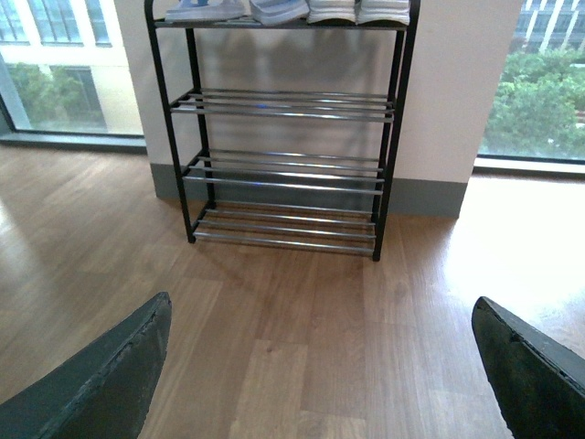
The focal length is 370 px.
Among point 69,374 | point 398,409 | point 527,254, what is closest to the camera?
point 69,374

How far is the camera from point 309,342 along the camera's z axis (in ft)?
2.37

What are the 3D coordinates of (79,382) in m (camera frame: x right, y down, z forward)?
(-0.039, 0.029, 0.066)

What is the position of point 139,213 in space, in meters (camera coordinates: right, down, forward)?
(-0.475, -0.032, 1.123)

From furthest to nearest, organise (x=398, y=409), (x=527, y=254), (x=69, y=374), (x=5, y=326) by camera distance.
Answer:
(x=527, y=254) → (x=5, y=326) → (x=398, y=409) → (x=69, y=374)

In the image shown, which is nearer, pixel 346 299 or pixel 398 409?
pixel 398 409

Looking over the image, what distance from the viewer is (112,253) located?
95.8 centimetres

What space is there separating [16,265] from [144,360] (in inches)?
42.35

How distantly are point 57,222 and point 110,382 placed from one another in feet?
4.01

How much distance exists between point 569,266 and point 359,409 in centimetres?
69.1

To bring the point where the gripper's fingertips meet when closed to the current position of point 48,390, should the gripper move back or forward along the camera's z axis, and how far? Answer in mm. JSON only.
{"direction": "back", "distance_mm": 35}

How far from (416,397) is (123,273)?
705 millimetres

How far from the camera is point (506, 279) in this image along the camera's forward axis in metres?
0.87

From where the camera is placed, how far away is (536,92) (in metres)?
1.11

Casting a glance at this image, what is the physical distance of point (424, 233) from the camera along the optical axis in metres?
1.04

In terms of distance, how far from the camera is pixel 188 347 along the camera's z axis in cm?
71.4

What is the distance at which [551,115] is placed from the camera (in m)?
1.14

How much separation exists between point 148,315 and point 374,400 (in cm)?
62.6

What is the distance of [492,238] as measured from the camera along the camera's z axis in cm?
101.2

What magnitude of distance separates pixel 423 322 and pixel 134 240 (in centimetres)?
77.3

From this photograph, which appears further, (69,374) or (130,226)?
(130,226)

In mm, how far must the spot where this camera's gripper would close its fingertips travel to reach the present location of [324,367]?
625

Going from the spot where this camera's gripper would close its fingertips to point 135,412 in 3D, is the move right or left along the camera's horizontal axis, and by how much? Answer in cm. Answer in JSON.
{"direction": "left", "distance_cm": 4.4}

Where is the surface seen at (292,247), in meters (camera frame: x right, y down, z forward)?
(-0.002, 0.063, 0.980)

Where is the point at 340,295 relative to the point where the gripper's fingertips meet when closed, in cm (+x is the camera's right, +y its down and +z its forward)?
(10.1, 14.1, 72.9)

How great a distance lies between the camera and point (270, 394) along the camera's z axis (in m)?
0.63

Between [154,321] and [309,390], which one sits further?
[309,390]
